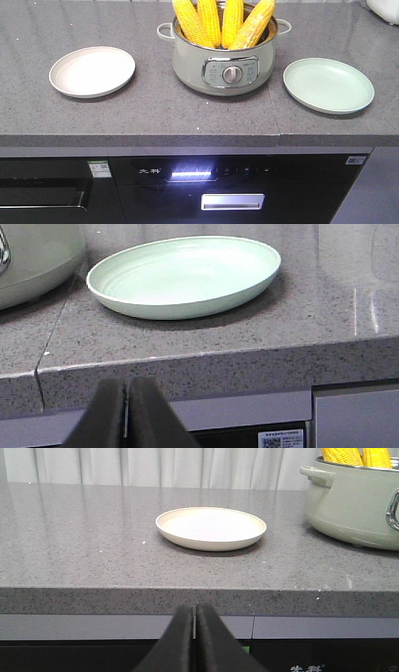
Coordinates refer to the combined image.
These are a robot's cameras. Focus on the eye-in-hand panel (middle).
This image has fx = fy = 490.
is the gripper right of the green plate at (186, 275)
no
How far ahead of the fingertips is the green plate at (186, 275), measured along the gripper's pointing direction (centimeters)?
40.4 cm
